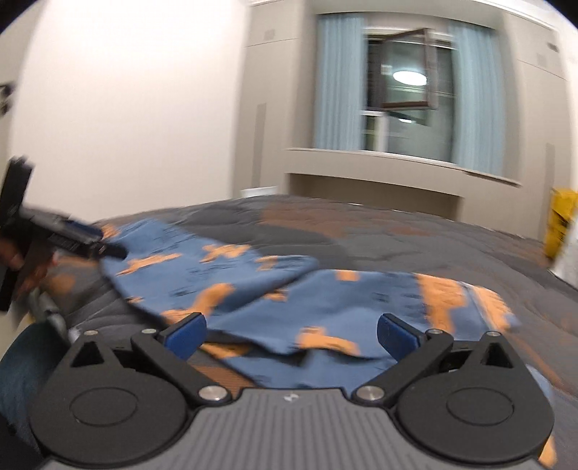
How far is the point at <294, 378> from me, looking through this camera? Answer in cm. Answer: 17.1 cm, roughly.
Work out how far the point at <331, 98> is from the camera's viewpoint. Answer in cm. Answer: I'd say 221.4 cm.
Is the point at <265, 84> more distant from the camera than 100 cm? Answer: Yes.
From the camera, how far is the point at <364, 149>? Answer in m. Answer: About 2.433 m from the camera.
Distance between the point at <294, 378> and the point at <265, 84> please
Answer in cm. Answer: Estimated: 236.4 cm.
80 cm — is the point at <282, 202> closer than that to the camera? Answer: No.
